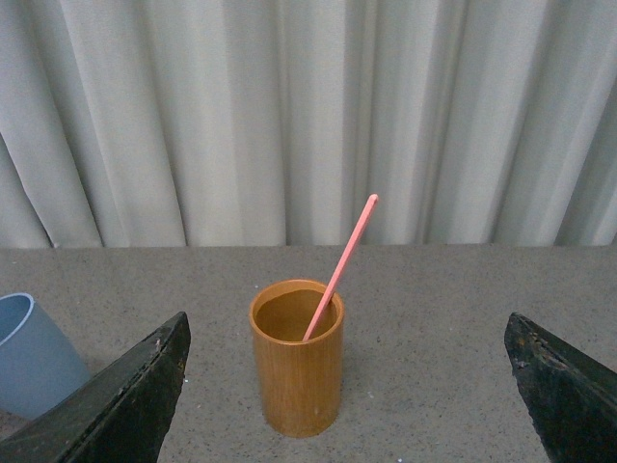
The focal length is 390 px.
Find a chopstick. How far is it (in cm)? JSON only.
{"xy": [339, 269], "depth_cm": 33.0}
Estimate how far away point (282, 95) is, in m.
0.56
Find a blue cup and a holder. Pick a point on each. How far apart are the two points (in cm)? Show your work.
Blue cup: at (29, 352), depth ≈ 32.1 cm
Holder: at (297, 358), depth ≈ 30.5 cm
Difference in the image plane ≈ 22.7 cm
Depth difference = 32.1 - 30.5 = 1.6 cm
Total distance = √(difference in the image plane² + depth difference²) = √(22.7² + 1.6²) = 22.8 cm
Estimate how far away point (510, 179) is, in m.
0.66
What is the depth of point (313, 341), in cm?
30.1
